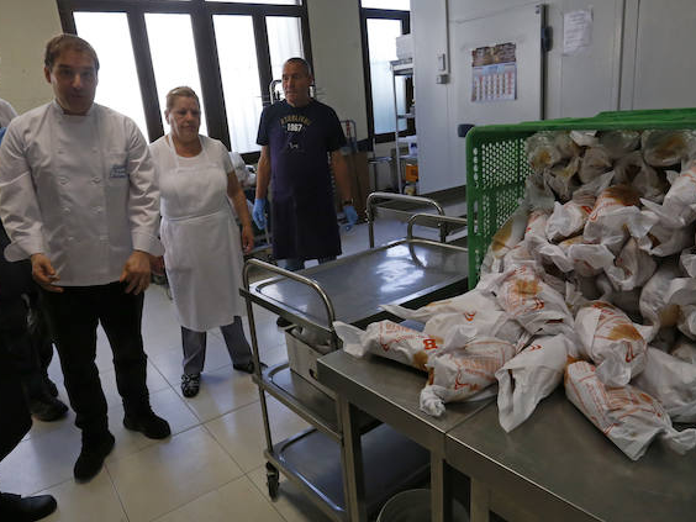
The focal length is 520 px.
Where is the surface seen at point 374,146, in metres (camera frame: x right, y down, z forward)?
(0.30, -1.36, 6.26)

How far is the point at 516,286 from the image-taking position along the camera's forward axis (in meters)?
0.96

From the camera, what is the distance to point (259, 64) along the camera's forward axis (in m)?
5.22

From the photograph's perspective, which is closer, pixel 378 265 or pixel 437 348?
pixel 437 348

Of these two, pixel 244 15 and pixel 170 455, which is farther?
pixel 244 15

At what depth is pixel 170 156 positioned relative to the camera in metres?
2.18

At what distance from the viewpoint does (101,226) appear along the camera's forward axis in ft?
5.70

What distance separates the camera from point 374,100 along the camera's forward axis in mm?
6253

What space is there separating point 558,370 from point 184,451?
5.33ft

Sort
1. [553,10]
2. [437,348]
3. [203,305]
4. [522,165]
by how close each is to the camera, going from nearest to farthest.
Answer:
[437,348] < [522,165] < [203,305] < [553,10]

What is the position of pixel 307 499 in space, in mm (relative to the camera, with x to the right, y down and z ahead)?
(-136, 795, 1698)

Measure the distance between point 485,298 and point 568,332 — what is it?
0.55 feet

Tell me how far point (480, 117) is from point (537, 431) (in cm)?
276

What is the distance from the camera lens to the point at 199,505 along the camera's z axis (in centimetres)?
170

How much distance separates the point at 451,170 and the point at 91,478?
2787mm

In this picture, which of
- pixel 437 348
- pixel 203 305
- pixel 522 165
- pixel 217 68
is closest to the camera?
pixel 437 348

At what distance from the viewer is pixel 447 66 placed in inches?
130

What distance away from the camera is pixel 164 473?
1.87 meters

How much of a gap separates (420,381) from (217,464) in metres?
1.28

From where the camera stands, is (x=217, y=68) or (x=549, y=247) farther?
(x=217, y=68)

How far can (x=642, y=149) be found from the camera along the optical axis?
952 mm

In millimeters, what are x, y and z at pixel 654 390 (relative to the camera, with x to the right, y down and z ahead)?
(447, 191, 780)

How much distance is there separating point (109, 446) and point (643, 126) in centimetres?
203
